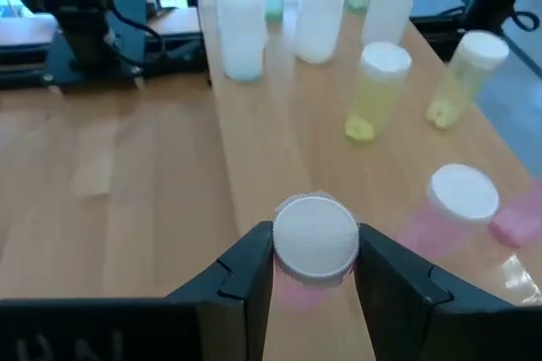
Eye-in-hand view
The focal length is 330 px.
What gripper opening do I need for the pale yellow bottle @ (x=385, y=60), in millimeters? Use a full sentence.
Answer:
Side to side, the width of the pale yellow bottle @ (x=385, y=60) is about 25 millimeters.
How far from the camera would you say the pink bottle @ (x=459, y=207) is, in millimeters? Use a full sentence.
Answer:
The camera sees the pink bottle @ (x=459, y=207) at a depth of 126 millimeters.
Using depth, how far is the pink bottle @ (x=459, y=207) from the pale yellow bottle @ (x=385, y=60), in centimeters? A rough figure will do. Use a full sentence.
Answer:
Measured in 3D, the distance from the pink bottle @ (x=459, y=207) to the pale yellow bottle @ (x=385, y=60) is 9 centimeters.
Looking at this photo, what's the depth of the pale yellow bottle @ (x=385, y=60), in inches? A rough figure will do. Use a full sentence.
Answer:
From the viewpoint of this photo, the pale yellow bottle @ (x=385, y=60) is 7 inches away.
